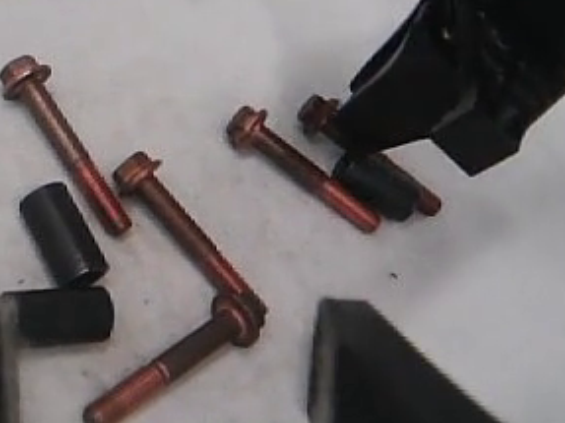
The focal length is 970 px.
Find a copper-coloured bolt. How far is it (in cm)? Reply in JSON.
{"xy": [247, 128], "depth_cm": 38.2}
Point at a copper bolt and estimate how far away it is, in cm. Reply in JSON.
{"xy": [24, 77], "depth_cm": 34.8}
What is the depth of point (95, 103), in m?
0.375
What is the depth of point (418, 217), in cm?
41.5
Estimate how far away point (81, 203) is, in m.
0.343
